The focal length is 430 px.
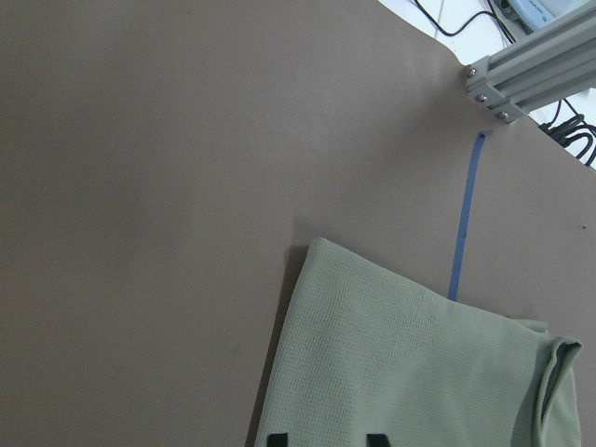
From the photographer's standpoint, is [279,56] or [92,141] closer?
[92,141]

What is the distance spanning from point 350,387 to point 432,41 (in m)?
0.31

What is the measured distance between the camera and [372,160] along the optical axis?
34.5 cm

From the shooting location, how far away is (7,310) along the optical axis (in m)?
0.21

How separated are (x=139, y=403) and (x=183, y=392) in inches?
0.96

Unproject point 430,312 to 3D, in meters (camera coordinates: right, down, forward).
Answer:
(0.102, 0.067, 0.334)

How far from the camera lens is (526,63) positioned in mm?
360

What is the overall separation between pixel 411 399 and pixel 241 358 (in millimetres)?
142

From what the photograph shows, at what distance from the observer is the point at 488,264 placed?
39.6 cm

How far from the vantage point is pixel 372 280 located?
0.30m

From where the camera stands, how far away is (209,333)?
0.852ft

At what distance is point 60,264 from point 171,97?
0.12 meters

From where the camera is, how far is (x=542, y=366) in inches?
16.01

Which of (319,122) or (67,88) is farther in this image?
(319,122)

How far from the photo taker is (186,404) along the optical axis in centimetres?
24.7

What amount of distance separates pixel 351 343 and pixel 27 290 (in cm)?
19.8

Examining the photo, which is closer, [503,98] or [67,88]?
[67,88]

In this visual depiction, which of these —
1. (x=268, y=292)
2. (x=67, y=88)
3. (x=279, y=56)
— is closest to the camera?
(x=67, y=88)

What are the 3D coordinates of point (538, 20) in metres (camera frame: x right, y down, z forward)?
(0.365, -0.313, 0.654)

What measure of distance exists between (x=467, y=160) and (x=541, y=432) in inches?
10.08

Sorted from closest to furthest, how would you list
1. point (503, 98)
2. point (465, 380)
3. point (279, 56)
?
point (279, 56) → point (465, 380) → point (503, 98)

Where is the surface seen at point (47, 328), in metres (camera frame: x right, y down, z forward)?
(-0.127, 0.052, 0.219)

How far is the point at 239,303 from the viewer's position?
0.27 metres
